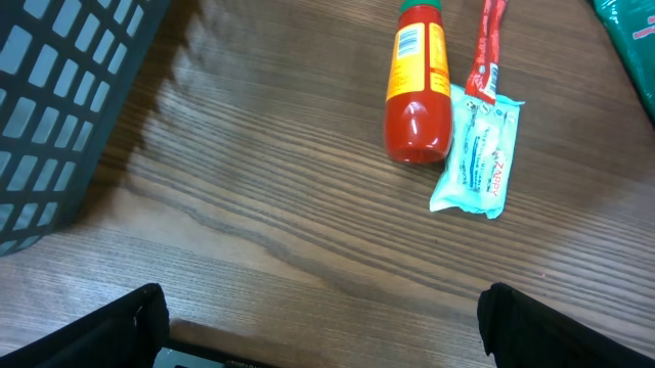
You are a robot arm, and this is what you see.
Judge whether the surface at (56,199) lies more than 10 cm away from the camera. yes
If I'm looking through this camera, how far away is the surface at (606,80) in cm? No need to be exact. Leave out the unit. 35
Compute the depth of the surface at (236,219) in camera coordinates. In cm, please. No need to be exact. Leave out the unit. 33
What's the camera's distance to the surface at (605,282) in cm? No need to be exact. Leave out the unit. 33
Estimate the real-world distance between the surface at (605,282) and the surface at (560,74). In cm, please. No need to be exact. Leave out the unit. 22
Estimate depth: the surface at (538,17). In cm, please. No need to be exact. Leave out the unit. 35
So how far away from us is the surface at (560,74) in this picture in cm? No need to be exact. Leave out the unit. 35
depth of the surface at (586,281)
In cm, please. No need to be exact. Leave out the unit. 33
